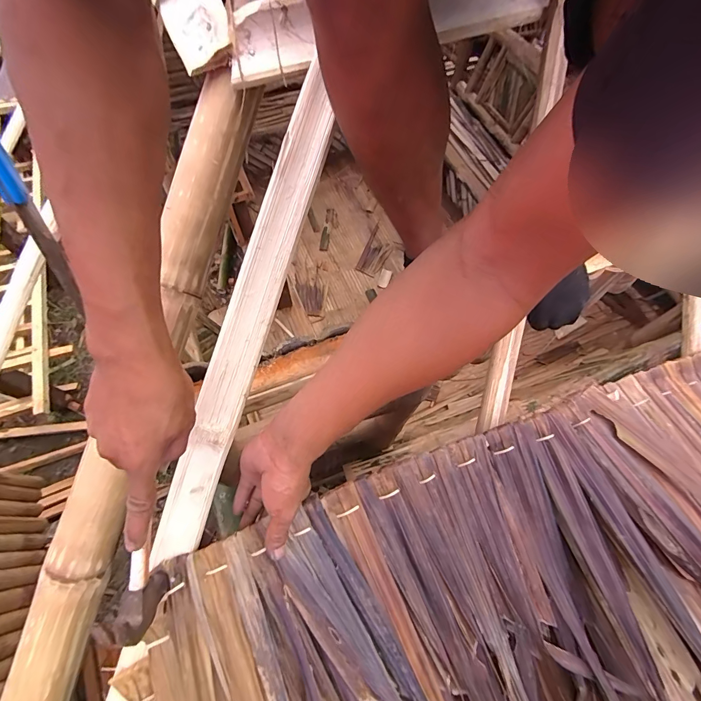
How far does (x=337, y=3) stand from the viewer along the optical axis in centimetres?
22.7

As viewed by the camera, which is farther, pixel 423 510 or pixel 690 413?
pixel 690 413

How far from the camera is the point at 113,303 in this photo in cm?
24.2

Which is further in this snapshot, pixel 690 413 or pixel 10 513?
pixel 10 513

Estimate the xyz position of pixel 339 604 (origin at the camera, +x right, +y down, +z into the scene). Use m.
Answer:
(-0.011, 0.267, 0.373)

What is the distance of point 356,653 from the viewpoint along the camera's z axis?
0.37 m

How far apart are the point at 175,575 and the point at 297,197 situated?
1.354 feet

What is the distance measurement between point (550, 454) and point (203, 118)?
1.799 feet

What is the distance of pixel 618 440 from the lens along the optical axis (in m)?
0.42

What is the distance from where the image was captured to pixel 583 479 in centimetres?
41.1

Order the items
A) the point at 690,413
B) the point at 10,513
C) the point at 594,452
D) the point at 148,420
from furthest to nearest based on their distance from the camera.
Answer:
the point at 10,513 → the point at 690,413 → the point at 594,452 → the point at 148,420

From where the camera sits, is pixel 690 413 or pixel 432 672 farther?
pixel 690 413

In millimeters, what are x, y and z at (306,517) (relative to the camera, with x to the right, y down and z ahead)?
(-48, 183, 388)

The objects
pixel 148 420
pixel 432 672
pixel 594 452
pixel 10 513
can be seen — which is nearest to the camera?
pixel 148 420

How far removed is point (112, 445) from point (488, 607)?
1.395 ft

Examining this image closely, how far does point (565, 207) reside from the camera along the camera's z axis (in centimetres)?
18.0

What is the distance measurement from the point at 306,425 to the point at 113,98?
0.26m

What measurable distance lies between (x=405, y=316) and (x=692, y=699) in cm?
52.6

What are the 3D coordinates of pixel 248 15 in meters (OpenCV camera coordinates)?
(-0.106, -0.350, 0.370)

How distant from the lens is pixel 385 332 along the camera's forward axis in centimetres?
26.6

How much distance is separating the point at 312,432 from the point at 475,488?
219 millimetres

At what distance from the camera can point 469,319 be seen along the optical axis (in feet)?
0.79

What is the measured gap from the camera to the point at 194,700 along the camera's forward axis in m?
0.34
